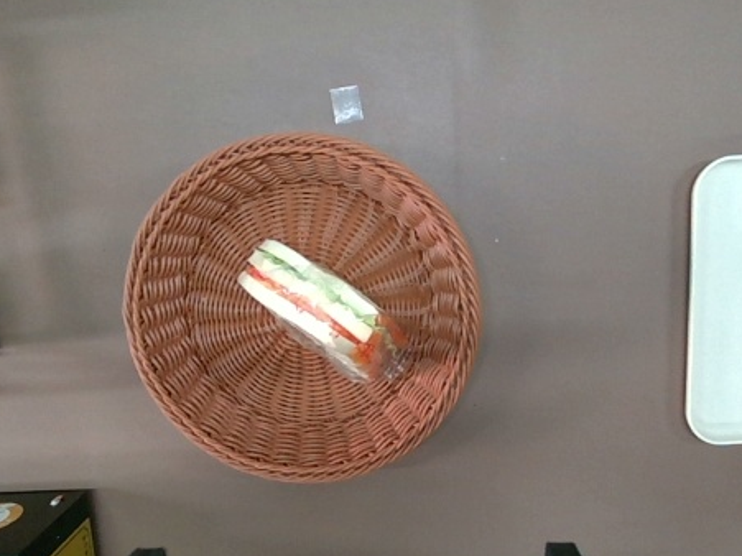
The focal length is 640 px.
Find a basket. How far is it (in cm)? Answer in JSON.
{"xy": [198, 395], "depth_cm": 56.4}
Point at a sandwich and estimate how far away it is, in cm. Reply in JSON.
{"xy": [321, 308], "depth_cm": 47.8}
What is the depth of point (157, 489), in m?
0.615
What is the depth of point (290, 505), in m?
0.618
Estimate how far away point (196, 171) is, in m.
0.508
